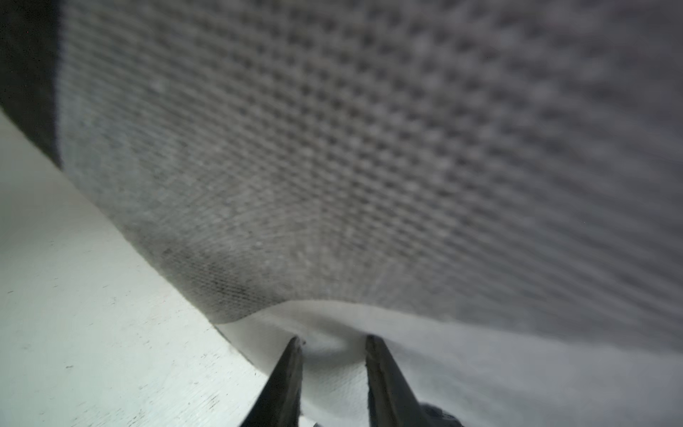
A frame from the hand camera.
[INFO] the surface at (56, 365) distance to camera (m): 0.175
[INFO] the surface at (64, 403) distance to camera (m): 0.174
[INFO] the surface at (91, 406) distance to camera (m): 0.182
